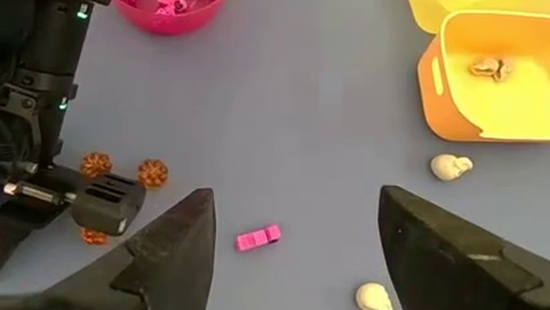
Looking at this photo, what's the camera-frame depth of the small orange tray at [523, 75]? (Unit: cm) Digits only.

42.3

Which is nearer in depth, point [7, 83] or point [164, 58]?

point [7, 83]

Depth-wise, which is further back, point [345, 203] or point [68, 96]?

point [345, 203]

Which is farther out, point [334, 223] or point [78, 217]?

point [334, 223]

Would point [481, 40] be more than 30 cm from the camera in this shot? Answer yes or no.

yes

